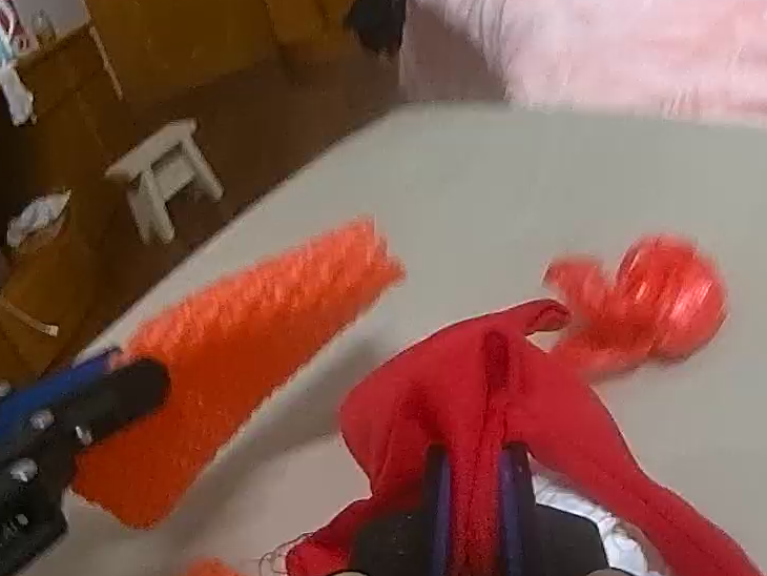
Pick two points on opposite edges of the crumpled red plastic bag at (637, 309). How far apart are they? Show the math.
Physical span ≈ 5.1 cm
Edge pixels: (624, 253), (650, 363)
Apparent span = √((650 − 624)² + (363 − 253)²) = 113 px
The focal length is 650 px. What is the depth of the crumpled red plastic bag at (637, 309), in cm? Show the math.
Distance from the camera = focal length × physical span ÷ apparent span = 650 × 5.1 ÷ 113 = 29.3 cm
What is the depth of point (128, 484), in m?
0.183
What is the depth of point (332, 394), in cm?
32.0
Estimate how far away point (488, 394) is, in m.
0.122
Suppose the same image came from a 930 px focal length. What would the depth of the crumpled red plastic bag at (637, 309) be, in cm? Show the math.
Distance from the camera = focal length × physical span ÷ apparent span = 930 × 5.1 ÷ 113 = 42.0 cm
